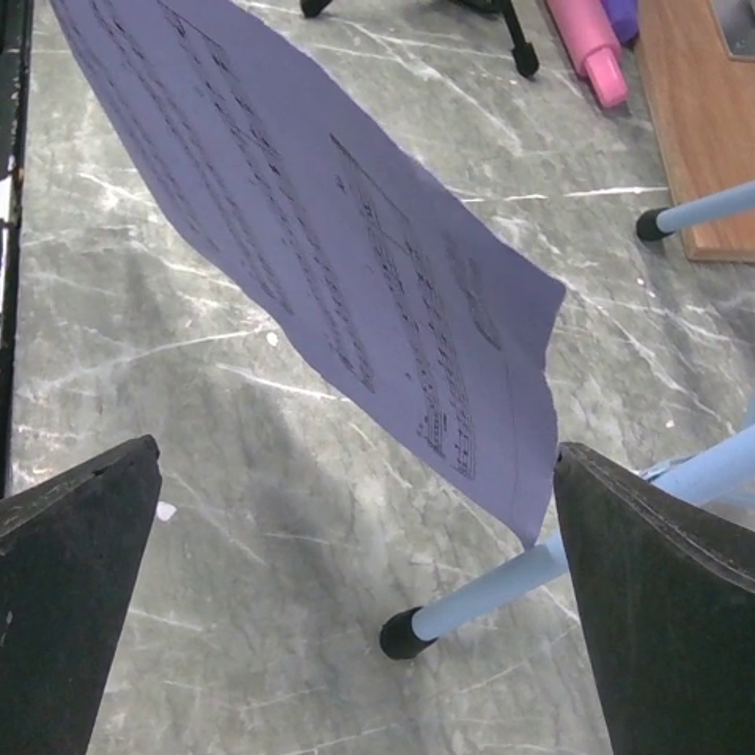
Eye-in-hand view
Current distance from fingertips to the pink plastic toy microphone? about 43.6 centimetres
